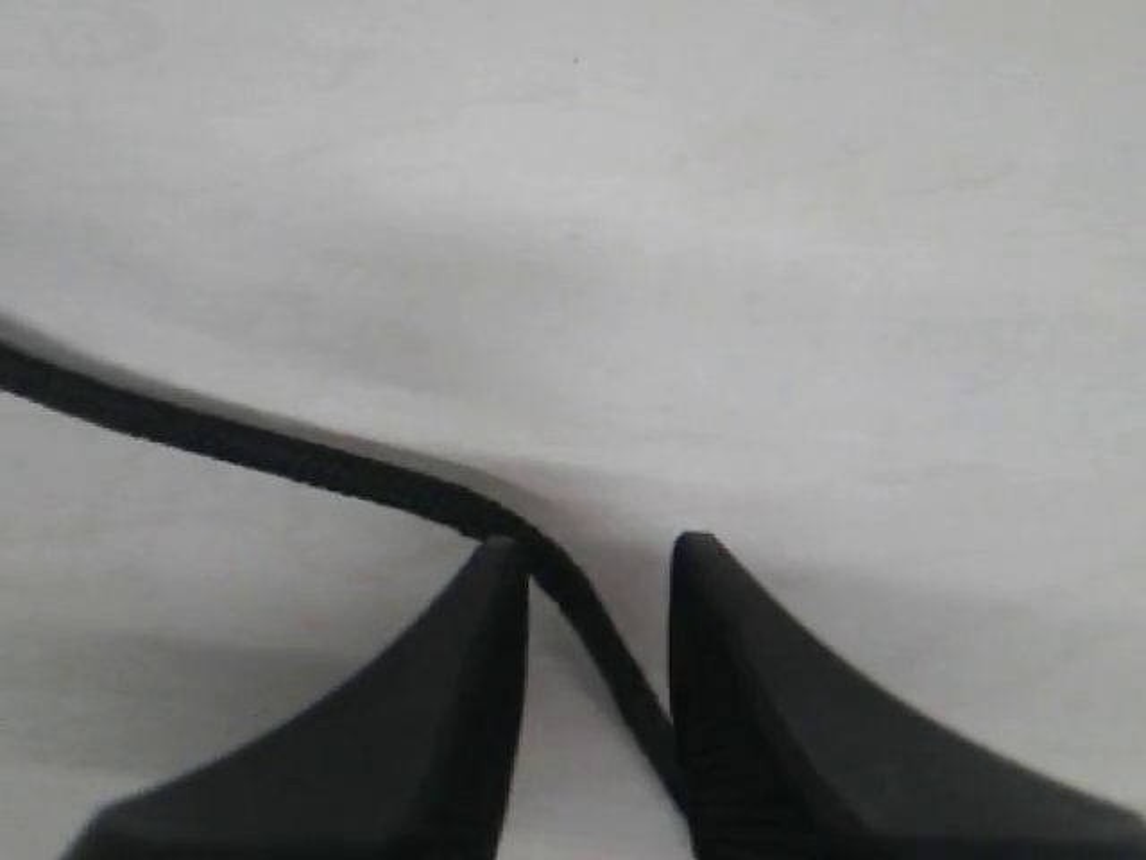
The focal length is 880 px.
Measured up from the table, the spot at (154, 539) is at zero inches.
